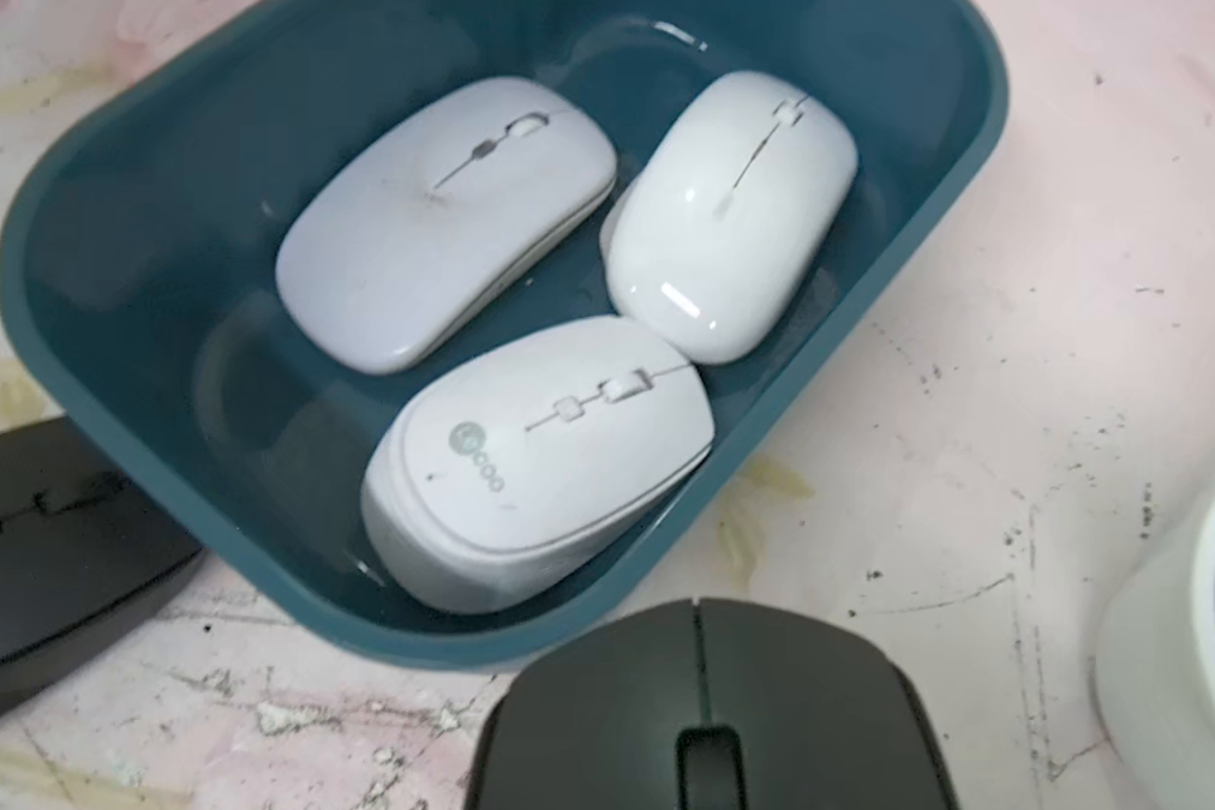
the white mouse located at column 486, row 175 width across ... 6 cm
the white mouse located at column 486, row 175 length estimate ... 11 cm
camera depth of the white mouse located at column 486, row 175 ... 24 cm
